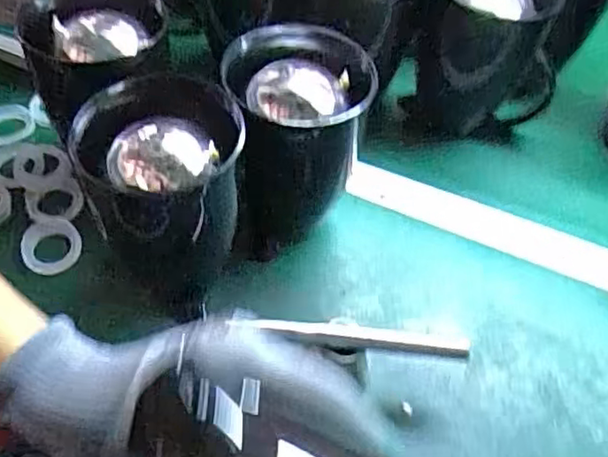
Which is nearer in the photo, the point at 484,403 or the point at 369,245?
the point at 484,403

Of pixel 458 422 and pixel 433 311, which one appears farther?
pixel 433 311

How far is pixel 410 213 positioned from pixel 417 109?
0.157 m

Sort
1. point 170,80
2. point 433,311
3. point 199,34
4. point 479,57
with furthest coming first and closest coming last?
point 199,34 > point 479,57 > point 433,311 > point 170,80

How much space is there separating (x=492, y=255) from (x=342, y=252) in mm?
164

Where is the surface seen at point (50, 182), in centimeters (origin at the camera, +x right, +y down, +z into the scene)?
(-26.8, -4.8, 65.4)

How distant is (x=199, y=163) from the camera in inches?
19.21

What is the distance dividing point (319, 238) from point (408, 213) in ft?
0.381

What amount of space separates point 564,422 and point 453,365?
0.105 meters

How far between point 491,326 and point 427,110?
0.290 meters

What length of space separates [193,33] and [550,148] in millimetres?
489

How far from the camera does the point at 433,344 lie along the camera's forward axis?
51.9cm

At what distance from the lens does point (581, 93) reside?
2.550 ft

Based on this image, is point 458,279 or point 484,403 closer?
point 484,403

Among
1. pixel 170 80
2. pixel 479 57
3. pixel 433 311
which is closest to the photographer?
pixel 170 80

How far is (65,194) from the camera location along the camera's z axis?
65.6cm

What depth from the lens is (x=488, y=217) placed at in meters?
0.683

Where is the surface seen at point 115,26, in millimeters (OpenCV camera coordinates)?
(-174, -187, 568)

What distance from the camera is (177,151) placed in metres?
0.486

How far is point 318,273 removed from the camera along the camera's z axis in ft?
2.042

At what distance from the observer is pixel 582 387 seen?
578 mm

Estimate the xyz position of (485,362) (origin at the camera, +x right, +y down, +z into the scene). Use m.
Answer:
(0.165, 0.122, 0.581)

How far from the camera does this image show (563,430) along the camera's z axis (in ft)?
1.830
